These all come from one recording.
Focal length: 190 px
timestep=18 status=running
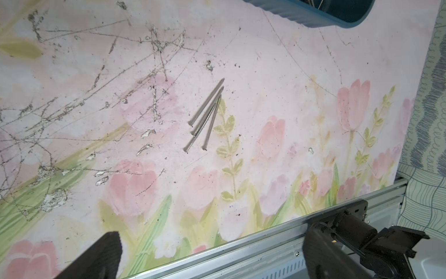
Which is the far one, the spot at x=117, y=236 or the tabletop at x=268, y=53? Measured from the camera, the farther of the spot at x=117, y=236 and the tabletop at x=268, y=53 is the tabletop at x=268, y=53.
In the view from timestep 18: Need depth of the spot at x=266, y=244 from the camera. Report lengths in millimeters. Measured from the camera, the spot at x=266, y=244 is 387 mm away.
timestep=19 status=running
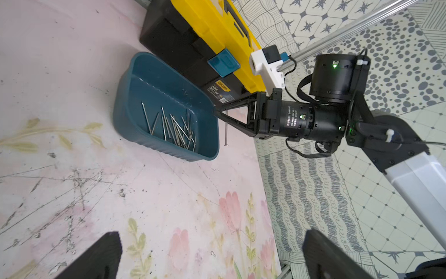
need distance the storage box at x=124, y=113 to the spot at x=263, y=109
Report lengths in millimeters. The 3D distance between the storage box at x=124, y=113 and the spot at x=263, y=109 comes to 214 mm.
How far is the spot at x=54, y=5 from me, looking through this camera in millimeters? The spot at x=54, y=5 lies at roughly 299 mm from the camera.
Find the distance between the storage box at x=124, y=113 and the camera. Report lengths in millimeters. In this image, the depth of the storage box at x=124, y=113 is roughly 292 mm.
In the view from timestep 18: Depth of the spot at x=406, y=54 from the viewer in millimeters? The spot at x=406, y=54 is at a depth of 453 mm.
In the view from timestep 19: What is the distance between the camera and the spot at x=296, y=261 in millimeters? The distance from the camera to the spot at x=296, y=261 comes out to 755 mm.
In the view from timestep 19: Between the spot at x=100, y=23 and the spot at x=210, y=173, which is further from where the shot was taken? When the spot at x=210, y=173 and the spot at x=100, y=23 are compared by camera distance, the farther is the spot at x=210, y=173.
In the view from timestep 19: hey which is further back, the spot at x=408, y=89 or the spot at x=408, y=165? Of the spot at x=408, y=89 and the spot at x=408, y=165, the more remote from the camera is the spot at x=408, y=89.
